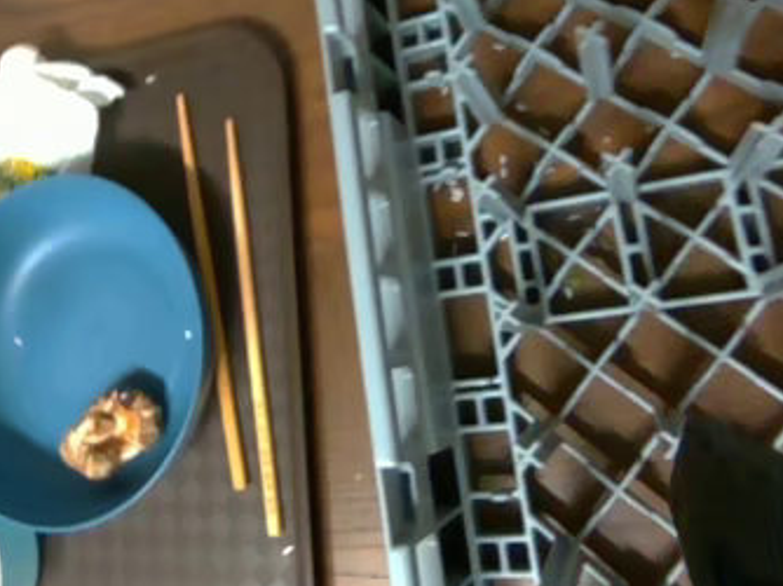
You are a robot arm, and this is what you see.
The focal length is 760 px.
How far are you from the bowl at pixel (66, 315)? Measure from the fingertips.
429 millimetres.

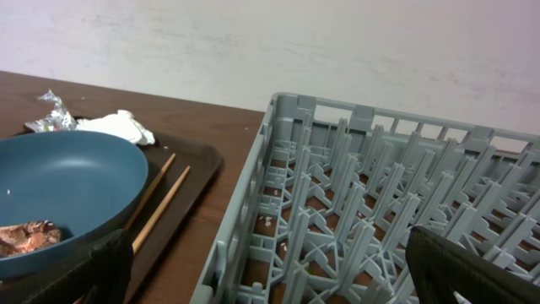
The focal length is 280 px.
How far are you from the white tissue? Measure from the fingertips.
407 millimetres.

